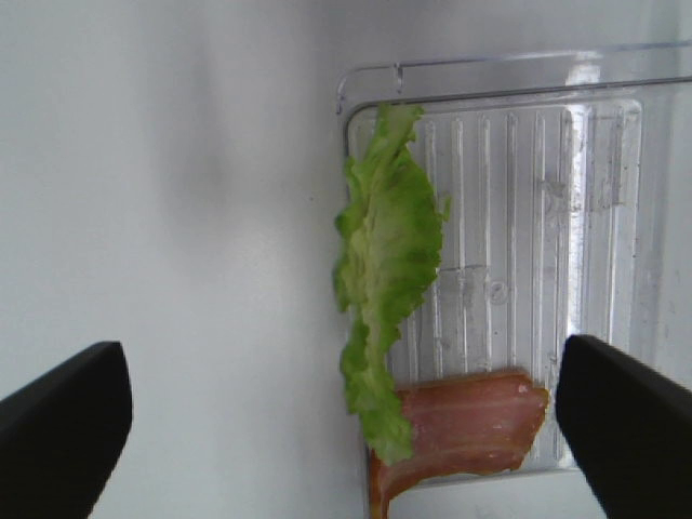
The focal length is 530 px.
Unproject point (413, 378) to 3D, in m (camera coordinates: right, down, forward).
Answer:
(0.031, 0.064, 0.241)

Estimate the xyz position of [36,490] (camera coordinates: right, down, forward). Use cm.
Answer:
(-4.9, 4.1, 8.6)

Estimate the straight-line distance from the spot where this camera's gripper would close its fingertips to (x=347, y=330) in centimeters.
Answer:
11.3

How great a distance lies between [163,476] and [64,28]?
0.192m

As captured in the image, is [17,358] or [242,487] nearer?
[17,358]

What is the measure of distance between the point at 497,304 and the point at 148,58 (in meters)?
0.176

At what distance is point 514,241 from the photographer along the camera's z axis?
9.08 inches

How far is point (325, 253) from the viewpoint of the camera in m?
0.226

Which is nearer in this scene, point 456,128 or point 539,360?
point 456,128

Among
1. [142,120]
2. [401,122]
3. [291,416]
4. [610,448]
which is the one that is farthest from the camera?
[291,416]

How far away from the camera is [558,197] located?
22.8 centimetres

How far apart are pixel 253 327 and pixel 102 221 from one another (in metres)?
0.075

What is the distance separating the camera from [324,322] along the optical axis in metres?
0.232

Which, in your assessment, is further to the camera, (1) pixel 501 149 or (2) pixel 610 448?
(1) pixel 501 149

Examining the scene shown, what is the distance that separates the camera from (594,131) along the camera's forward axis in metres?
0.223

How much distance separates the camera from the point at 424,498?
0.255m

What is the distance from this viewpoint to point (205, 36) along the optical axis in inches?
8.08

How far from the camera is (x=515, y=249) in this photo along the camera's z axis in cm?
23.1

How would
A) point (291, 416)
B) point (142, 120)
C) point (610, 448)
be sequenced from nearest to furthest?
1. point (610, 448)
2. point (142, 120)
3. point (291, 416)

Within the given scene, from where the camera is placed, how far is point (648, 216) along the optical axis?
231 mm

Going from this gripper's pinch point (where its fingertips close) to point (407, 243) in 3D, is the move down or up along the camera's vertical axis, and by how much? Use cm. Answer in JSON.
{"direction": "up", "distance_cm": 2.8}

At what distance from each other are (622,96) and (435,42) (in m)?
0.081

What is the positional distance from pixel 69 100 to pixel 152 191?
1.79 inches

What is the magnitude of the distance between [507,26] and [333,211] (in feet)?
0.330

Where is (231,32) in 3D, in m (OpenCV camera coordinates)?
(-0.043, -0.078, 0.206)

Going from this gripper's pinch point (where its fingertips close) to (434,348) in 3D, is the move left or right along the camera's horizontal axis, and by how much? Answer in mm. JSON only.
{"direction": "right", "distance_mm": 40}

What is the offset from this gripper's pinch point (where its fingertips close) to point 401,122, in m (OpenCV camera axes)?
(0.018, -0.067, 0.047)
